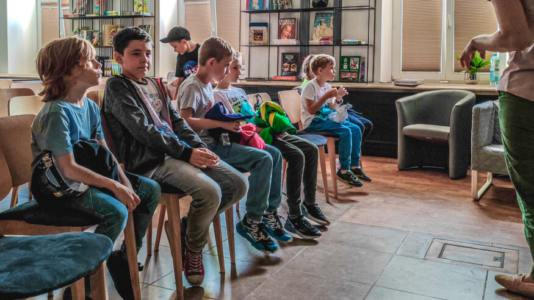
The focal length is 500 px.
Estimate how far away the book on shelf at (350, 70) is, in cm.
562.5
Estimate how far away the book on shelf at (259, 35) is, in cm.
609.4
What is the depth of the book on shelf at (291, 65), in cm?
597.3
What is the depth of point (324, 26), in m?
5.762
